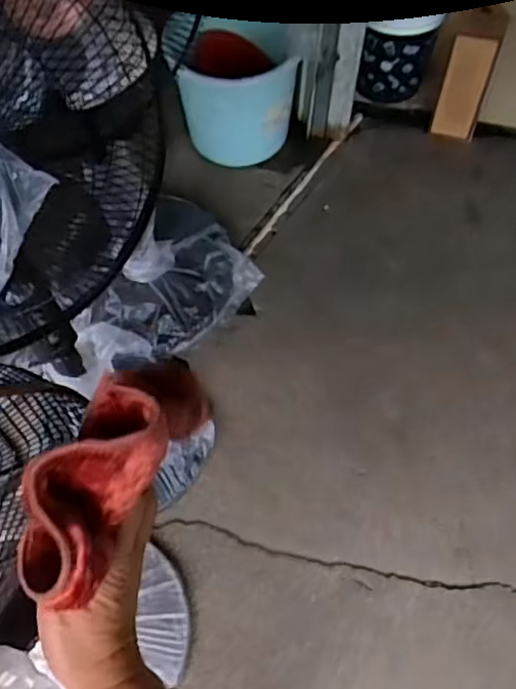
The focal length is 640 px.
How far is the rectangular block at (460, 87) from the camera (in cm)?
159.0
